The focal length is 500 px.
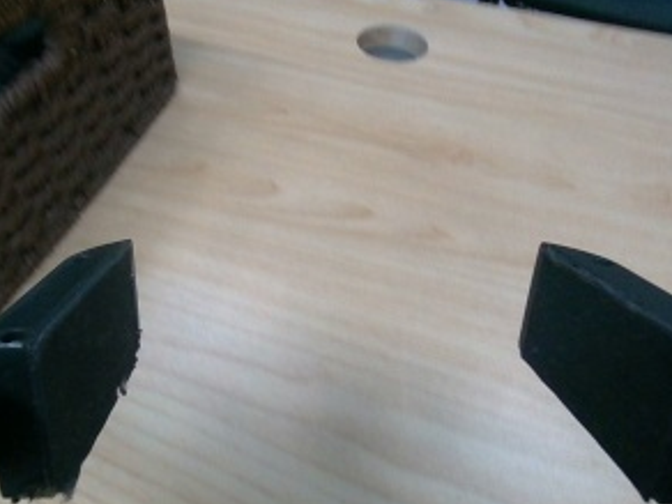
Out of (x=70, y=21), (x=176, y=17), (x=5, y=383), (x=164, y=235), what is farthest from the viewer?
(x=176, y=17)

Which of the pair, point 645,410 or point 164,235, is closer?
point 645,410

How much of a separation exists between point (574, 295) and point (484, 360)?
0.427 feet

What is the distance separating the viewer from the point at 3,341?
2.27 inches

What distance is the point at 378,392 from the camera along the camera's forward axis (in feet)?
0.640

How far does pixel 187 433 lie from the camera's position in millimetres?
177

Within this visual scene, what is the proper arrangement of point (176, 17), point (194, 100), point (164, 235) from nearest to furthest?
point (164, 235), point (194, 100), point (176, 17)

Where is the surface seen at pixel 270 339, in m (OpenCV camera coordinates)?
(-0.027, 0.036, 0.204)

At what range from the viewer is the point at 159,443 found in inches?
6.84

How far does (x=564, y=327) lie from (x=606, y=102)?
29.4 centimetres

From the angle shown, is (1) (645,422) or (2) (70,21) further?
(2) (70,21)

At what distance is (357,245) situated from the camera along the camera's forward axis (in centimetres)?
23.9

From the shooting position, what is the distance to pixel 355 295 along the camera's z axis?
22.1 centimetres

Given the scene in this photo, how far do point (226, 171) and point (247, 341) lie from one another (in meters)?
0.102

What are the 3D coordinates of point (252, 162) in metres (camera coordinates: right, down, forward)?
(-0.046, -0.049, 0.268)

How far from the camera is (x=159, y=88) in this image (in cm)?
27.7

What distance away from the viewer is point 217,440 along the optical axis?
17.7cm

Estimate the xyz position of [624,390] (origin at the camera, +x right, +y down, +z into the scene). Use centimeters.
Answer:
(4.1, 2.0, 7.6)

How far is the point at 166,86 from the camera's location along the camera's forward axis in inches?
11.22

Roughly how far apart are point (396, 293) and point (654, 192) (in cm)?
15.9

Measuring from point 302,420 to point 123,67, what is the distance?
18.8 centimetres

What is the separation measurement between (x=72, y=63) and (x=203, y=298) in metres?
0.115

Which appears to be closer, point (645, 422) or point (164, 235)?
point (645, 422)
